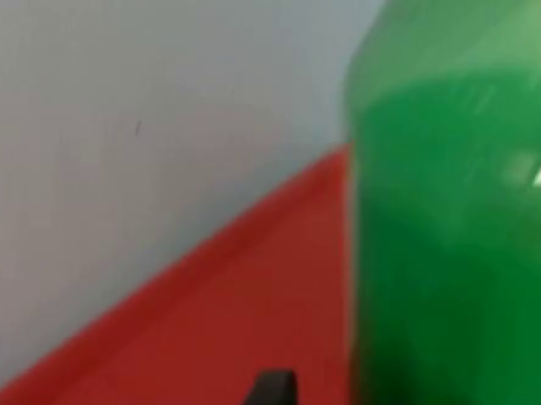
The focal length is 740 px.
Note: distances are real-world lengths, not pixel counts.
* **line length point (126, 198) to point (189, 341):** 6 cm
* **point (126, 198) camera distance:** 29 cm
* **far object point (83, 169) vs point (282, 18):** point (282, 18)
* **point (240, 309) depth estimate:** 30 cm
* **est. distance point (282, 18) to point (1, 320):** 19 cm
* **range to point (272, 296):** 30 cm
